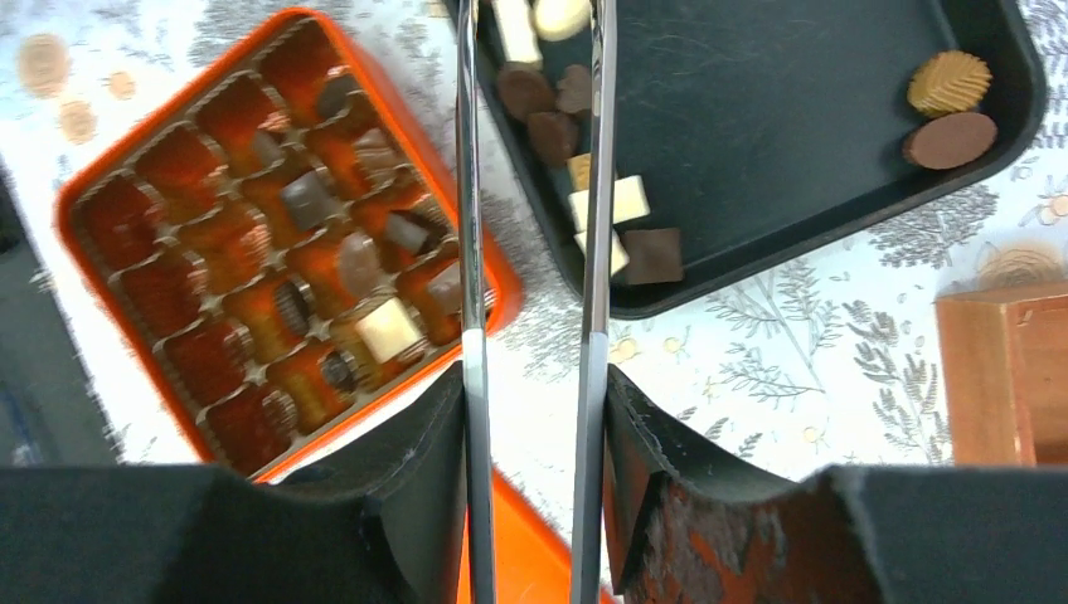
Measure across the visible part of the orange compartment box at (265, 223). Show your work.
True size ≈ 18.5 cm
Edges: (178, 94), (386, 403)
Apparent size = √((386 − 178)² + (403 − 94)²) = 372 px
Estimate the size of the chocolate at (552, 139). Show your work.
True size ≈ 2.8 cm
Edges: (552, 112), (552, 166)
Apparent size = 166 − 112 = 54 px
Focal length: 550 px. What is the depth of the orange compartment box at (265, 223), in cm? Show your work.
Depth = focal length × true size / apparent size = 550 × 18.5 / 372 = 27.4 cm
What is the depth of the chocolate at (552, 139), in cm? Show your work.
Depth = focal length × true size / apparent size = 550 × 2.8 / 54 = 28.5 cm
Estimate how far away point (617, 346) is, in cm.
30.2
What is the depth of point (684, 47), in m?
0.29
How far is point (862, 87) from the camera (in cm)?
27.7
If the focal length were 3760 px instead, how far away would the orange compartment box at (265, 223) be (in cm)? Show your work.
Depth = focal length × true size / apparent size = 3760 × 18.5 / 372 = 187.0 cm
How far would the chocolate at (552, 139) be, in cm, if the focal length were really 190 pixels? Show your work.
Depth = focal length × true size / apparent size = 190 × 2.8 / 54 = 9.9 cm
